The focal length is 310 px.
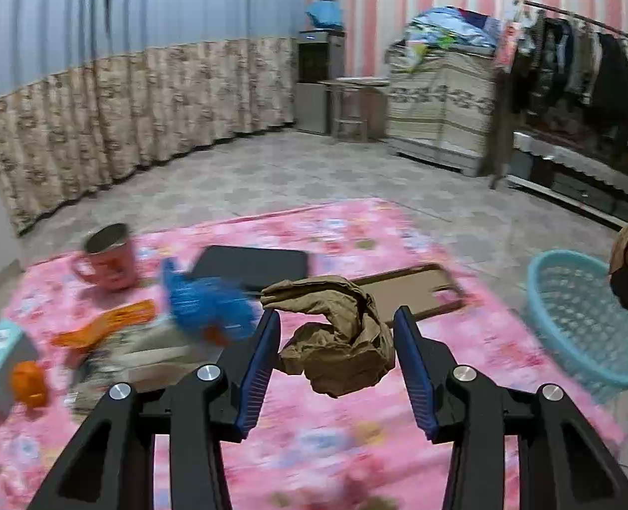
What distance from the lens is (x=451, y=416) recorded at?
0.200 ft

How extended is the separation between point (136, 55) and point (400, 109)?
78.98 inches

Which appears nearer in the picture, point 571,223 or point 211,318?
point 211,318

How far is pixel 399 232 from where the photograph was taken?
44.9 centimetres

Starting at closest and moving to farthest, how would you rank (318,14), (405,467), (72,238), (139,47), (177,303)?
(405,467) → (177,303) → (72,238) → (139,47) → (318,14)

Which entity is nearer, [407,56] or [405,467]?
[405,467]

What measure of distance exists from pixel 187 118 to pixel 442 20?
2072 millimetres

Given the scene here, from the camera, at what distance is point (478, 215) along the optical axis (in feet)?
4.782

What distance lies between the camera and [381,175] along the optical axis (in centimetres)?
190.1

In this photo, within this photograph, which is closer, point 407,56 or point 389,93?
point 407,56

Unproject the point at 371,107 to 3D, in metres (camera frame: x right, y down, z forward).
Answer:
(0.489, -1.294, 2.462)

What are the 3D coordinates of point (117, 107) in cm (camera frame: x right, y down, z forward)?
(-140.9, -100.5, 166.0)

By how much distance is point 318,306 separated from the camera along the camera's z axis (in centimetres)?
11.2

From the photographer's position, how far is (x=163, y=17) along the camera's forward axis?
1.573 m

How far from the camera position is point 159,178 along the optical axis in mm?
1971

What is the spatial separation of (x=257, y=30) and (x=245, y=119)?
86.7 cm

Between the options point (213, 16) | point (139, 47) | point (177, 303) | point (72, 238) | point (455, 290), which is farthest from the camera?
point (213, 16)

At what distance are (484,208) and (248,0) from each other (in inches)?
99.98

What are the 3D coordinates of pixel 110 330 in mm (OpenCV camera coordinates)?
(-212, 81, 263)

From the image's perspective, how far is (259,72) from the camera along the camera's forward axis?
2433 millimetres

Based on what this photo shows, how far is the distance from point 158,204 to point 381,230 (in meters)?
1.573

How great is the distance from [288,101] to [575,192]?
2660mm

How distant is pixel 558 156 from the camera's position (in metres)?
1.442
